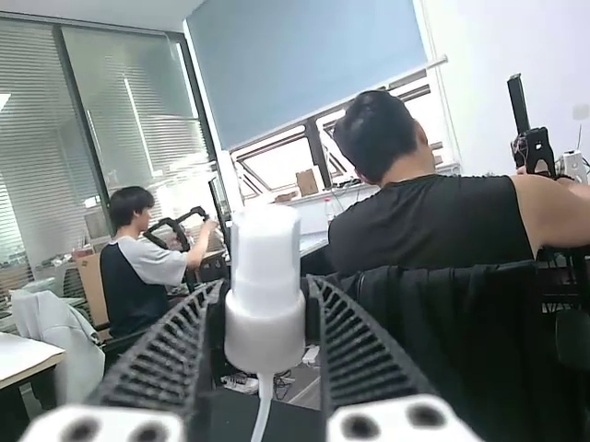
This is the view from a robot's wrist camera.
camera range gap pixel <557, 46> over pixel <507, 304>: 1.31 meters.
